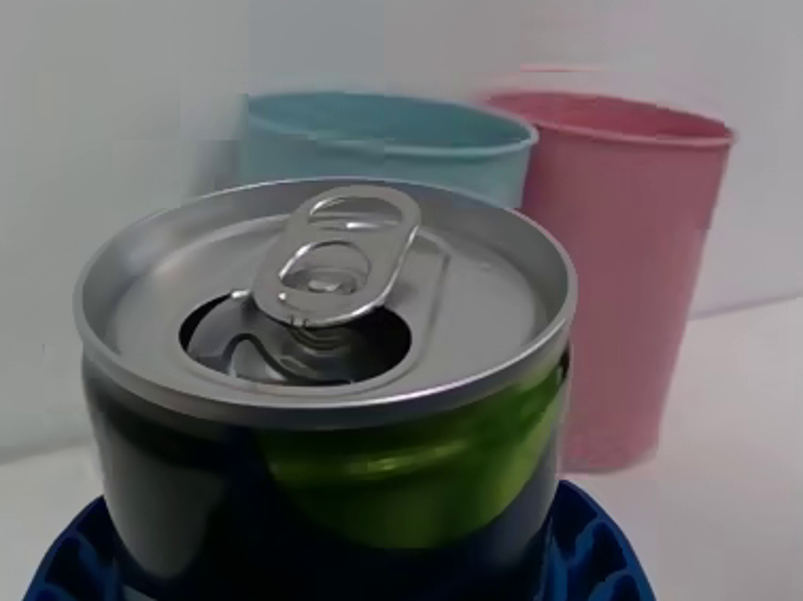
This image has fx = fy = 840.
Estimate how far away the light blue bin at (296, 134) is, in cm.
42.7
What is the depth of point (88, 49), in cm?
45.3
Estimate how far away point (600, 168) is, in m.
0.477
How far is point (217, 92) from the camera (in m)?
0.495
